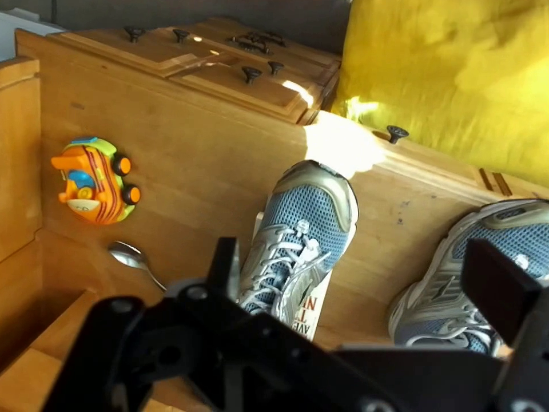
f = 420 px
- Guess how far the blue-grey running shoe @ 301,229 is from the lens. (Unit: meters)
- 0.436 meters
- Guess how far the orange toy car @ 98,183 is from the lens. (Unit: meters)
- 0.546 meters
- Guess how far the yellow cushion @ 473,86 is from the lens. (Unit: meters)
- 0.620 meters
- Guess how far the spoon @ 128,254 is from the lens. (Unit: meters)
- 0.632 meters
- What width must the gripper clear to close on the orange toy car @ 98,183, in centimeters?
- 8.5 centimeters
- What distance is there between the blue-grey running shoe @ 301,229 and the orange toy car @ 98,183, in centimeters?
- 28.3 centimeters
